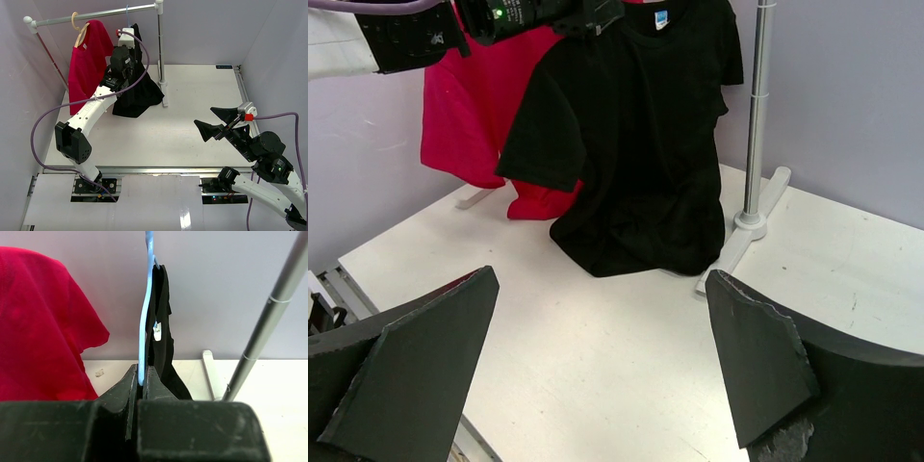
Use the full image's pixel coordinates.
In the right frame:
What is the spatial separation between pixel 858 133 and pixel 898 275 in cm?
24.6

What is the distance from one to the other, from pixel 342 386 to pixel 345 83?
2.676 feet

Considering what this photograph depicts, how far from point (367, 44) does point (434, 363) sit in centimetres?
30.9

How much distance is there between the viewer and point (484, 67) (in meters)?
0.581

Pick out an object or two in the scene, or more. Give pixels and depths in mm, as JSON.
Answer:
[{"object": "t-shirt", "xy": [635, 145], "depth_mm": 622}]

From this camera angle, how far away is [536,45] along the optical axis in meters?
0.622

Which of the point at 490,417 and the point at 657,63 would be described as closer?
the point at 490,417

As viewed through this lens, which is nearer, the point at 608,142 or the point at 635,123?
the point at 608,142

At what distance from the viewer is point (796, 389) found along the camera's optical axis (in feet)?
0.254

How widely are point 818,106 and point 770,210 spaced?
0.652 feet

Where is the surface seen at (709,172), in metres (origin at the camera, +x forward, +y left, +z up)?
(0.723, -0.179, 0.123)

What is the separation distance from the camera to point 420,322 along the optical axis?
9.4 centimetres

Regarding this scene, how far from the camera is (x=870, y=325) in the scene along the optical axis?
52.6cm

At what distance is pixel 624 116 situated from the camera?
1.860 feet

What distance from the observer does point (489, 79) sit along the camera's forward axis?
1.953ft

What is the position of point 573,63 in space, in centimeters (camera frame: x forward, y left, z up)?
(45.7, 5.3, 21.0)

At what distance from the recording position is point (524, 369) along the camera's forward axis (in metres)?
0.536

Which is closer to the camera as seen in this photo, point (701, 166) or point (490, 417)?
point (490, 417)
